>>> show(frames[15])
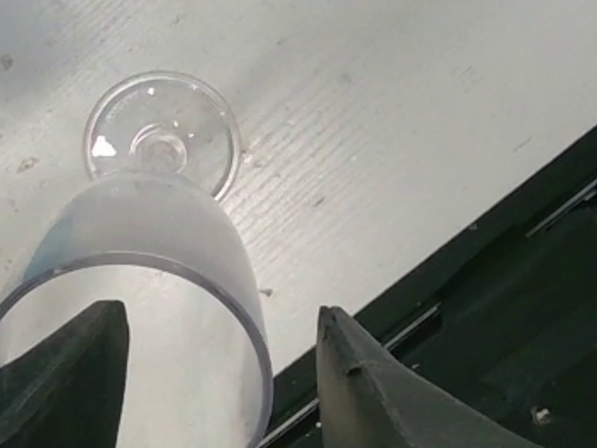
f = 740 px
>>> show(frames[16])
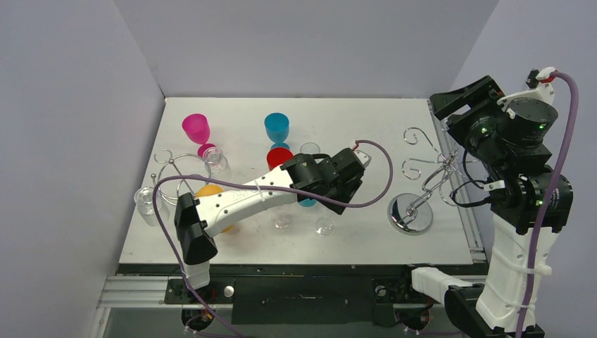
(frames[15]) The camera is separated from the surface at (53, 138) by 32cm.
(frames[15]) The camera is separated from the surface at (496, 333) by 38cm.
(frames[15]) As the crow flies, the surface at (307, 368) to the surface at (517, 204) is 13cm.
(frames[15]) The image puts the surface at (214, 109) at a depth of 32cm.
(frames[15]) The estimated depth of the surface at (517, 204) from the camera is 36cm.
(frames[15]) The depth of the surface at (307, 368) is 37cm.
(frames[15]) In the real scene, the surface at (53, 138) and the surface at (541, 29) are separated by 22cm, point to point.
